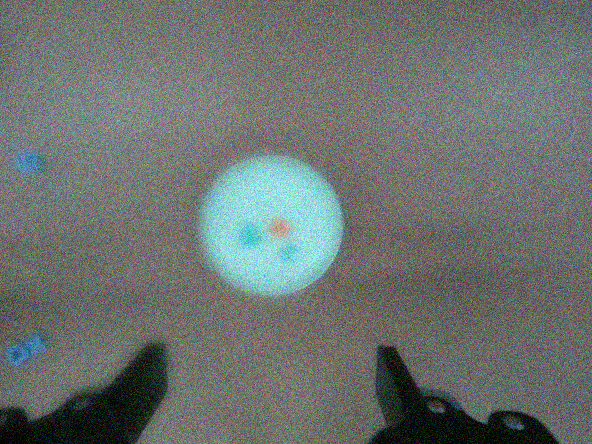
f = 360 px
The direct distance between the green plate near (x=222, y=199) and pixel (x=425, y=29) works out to 14.1 inches.
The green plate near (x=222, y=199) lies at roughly 19.8 inches from the camera.
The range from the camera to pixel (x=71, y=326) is 21.7 inches.
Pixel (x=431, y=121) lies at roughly 19.5 inches from the camera.
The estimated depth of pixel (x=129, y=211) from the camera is 20.4 inches.
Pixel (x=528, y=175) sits 20.1 inches from the camera.
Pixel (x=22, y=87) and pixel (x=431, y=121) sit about 22.2 inches from each other.
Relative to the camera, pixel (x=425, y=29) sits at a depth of 18.6 inches.
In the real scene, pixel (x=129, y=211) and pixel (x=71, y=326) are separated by 8.3 inches, point to point.
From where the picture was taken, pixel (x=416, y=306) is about 21.6 inches away.
